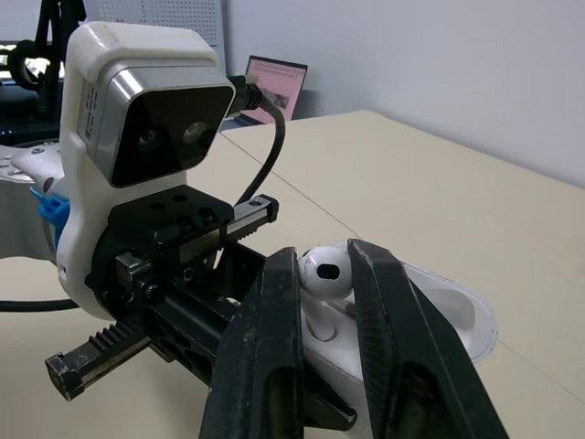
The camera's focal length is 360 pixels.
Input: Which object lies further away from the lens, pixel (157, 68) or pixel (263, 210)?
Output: pixel (263, 210)
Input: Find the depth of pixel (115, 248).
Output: 12.8 cm
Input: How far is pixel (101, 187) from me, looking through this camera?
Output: 12.5 cm
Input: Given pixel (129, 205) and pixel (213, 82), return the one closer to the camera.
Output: pixel (213, 82)
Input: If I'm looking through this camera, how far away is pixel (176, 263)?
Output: 12.8 cm
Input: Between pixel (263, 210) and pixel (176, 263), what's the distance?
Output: 5.4 cm
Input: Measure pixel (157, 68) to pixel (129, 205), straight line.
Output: 5.4 cm
